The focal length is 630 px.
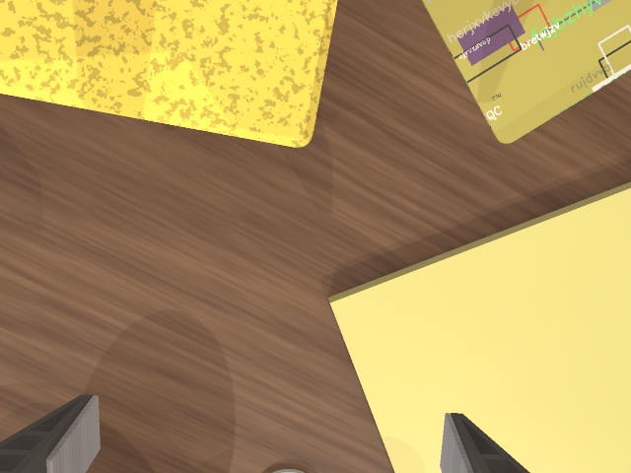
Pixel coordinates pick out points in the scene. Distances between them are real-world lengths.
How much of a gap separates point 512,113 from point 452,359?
6.9cm

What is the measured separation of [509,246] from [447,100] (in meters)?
0.04

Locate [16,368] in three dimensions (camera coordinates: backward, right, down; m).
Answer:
(-0.172, -0.083, 0.036)

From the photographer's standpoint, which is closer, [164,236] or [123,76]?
[123,76]

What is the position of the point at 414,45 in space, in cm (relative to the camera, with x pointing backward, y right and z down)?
(-16.6, 2.6, -5.0)

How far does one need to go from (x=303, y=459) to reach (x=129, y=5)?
0.13m

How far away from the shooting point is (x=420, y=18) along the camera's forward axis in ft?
0.54

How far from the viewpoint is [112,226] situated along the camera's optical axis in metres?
0.17

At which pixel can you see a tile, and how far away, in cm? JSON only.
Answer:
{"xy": [554, 338], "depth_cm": 17.8}

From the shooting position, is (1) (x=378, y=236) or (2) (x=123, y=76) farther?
(1) (x=378, y=236)

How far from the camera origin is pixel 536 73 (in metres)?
0.17

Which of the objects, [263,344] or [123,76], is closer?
[123,76]

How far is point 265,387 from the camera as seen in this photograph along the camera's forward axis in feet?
0.59

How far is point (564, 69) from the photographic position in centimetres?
17.0

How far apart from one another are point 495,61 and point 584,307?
0.07 metres

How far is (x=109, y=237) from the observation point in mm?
168

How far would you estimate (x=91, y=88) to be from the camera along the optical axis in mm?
129

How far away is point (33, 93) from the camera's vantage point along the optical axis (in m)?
0.13
